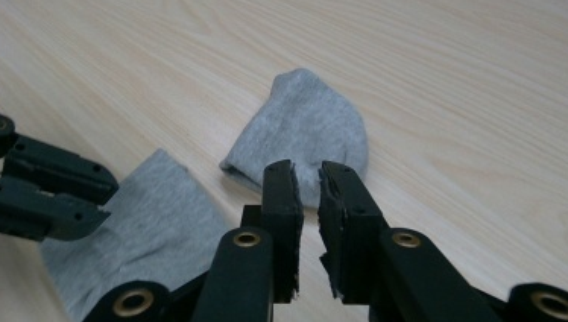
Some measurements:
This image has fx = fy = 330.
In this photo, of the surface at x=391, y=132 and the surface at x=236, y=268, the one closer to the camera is the surface at x=236, y=268.
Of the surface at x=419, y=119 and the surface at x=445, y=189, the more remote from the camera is the surface at x=419, y=119.
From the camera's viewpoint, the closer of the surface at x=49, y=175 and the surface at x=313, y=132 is the surface at x=49, y=175.
